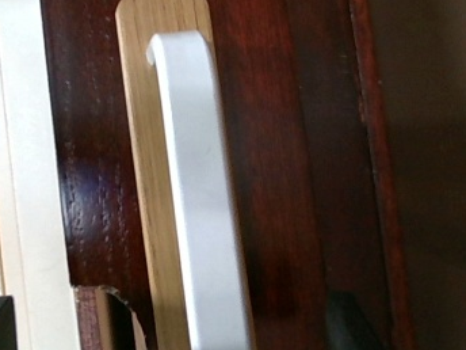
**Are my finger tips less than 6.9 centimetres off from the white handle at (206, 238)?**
Yes.

